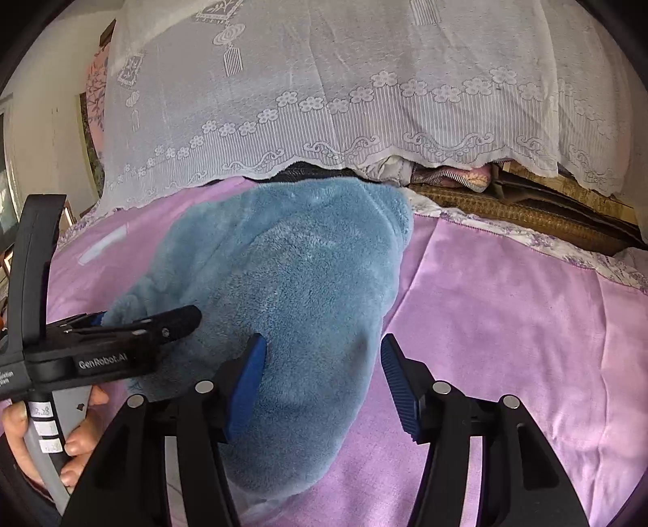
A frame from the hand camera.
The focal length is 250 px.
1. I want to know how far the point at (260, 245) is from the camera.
15.4 cm
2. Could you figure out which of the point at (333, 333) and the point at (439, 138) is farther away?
the point at (439, 138)
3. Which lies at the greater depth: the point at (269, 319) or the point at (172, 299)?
the point at (172, 299)
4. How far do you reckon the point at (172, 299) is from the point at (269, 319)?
8.6 cm
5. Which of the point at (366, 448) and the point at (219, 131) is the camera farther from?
the point at (219, 131)
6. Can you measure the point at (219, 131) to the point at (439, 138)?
51.4 cm
